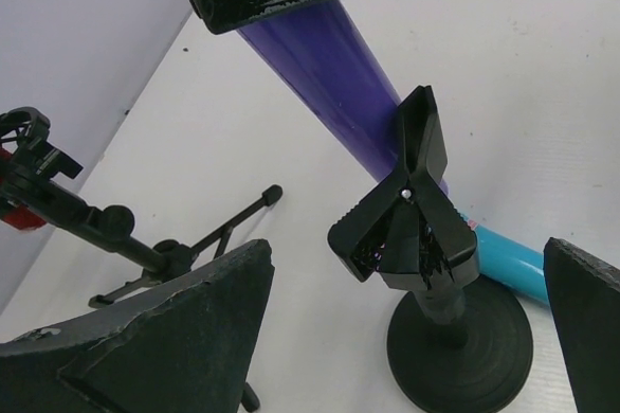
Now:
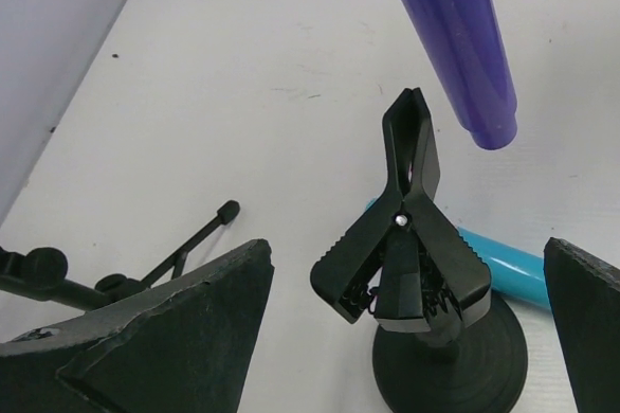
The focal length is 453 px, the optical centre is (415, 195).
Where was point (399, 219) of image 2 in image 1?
[404, 193]
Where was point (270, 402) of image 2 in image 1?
[293, 369]
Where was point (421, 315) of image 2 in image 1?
[417, 271]
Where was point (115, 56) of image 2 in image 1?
[185, 50]
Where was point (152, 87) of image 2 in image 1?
[215, 79]
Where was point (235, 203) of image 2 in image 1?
[278, 188]
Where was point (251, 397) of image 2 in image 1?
[277, 363]
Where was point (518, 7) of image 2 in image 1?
[559, 22]
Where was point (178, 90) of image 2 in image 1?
[237, 83]
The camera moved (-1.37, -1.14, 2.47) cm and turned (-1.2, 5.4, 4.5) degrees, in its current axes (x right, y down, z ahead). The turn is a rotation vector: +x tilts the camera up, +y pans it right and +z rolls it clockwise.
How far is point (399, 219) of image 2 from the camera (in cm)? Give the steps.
Match in image 1: (404, 193)
Lens distortion: small
With the camera's turn undone = (404, 193) rotated by (1.2, -5.4, -4.5) degrees = (361, 186)
Parallax in x = 361 - 399 = -38 px
Pixels from centre = 361 - 415 = -54 px
Depth = (focal length × move right - pixels from centre × move ahead) / parallax = (453 × (-1.37) - (-54) × 2.47) / (-38) = (-620.61 - (-133.38)) / (-38) = -487.23 / (-38) = 12.8 cm
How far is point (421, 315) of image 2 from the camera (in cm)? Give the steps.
Match in image 1: (417, 271)
Lens distortion: small
With the camera's turn undone = (417, 271) rotated by (1.2, -5.4, -4.5) degrees = (380, 263)
Parallax in y = 263 - 315 = -52 px
Pixels from centre = 263 - 195 = 68 px
Depth = (focal length × move down - pixels from centre × move ahead) / parallax = (453 × (-1.14) - 68 × 2.47) / (-52) = (-516.42 - 167.96) / (-52) = -684.38 / (-52) = 13.2 cm
